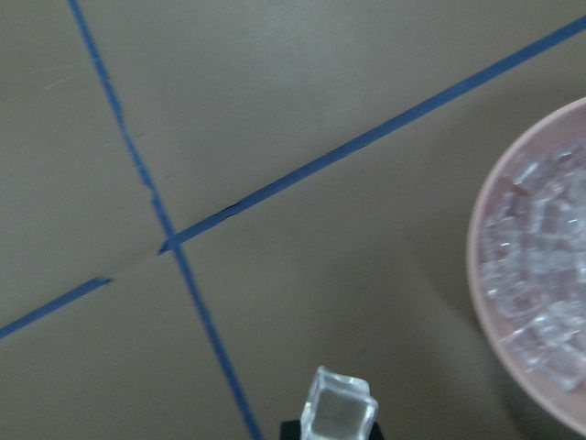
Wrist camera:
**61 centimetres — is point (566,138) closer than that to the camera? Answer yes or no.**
yes

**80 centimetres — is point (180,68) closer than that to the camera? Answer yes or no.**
yes

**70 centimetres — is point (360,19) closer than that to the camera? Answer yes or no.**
yes

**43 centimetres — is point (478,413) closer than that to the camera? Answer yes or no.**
yes

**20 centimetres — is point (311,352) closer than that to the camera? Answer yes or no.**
no

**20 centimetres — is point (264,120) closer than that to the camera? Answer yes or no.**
no

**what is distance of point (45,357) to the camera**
about 41.1 centimetres

